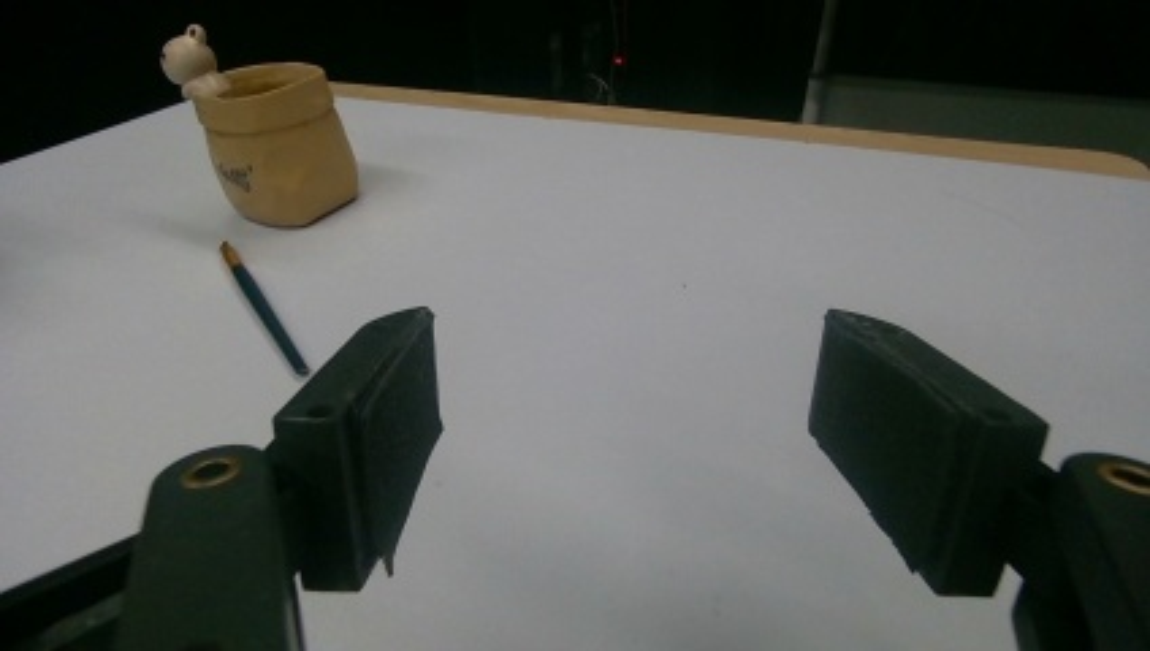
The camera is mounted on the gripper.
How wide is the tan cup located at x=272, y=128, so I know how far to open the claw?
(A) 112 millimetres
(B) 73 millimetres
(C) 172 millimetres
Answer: B
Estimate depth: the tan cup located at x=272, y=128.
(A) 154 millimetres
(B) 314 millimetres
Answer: B
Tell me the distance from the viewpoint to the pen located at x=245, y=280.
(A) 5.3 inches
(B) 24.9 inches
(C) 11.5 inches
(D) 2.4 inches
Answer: C
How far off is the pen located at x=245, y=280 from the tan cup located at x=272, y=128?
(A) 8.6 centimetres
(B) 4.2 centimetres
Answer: A
